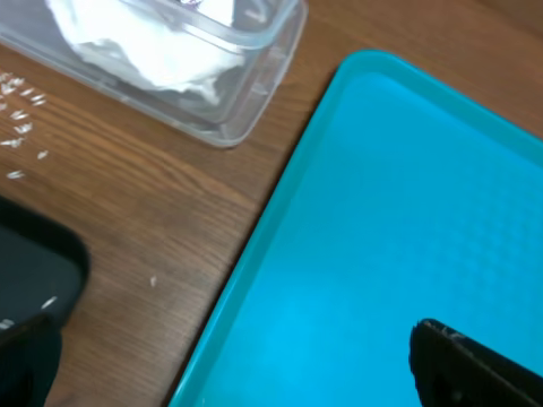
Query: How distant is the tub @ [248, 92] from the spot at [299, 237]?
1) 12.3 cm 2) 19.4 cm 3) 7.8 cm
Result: 1
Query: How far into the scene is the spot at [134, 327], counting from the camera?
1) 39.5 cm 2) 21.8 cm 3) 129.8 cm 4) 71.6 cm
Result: 2
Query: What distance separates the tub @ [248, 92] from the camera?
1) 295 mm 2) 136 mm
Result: 1
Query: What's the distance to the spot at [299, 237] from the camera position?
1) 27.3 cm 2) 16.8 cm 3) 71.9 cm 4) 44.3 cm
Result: 1
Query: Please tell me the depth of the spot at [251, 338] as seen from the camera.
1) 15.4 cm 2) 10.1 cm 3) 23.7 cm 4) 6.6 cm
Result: 3
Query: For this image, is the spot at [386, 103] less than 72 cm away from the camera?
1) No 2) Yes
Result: 2
